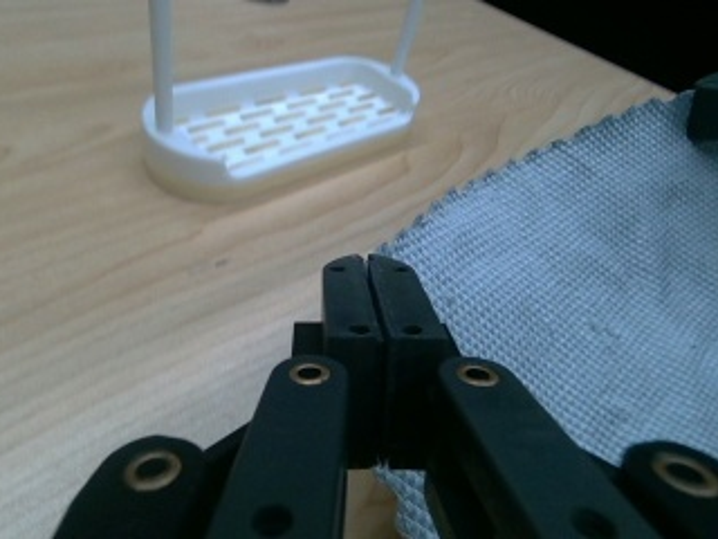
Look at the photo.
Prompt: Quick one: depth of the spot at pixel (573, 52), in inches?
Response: 19.4 inches

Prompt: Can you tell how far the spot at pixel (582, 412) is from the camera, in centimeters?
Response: 16.4 centimeters

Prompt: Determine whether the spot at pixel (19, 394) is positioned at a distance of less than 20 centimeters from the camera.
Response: yes

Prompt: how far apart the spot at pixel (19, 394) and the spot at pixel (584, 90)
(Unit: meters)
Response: 0.449 meters

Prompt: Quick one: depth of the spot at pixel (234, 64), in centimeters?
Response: 32.8 centimeters

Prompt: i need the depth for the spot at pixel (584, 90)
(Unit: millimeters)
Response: 425 millimeters

